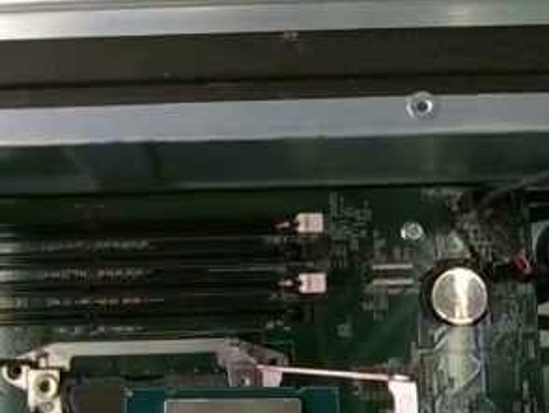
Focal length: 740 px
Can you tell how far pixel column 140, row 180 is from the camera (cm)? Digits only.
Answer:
24.6
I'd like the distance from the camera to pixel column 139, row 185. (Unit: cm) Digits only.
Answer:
25.5
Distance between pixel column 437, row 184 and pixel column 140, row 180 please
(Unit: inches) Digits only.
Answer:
4.3
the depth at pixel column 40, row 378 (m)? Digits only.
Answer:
0.255
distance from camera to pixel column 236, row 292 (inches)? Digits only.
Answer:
10.6
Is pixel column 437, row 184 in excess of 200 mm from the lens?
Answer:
yes
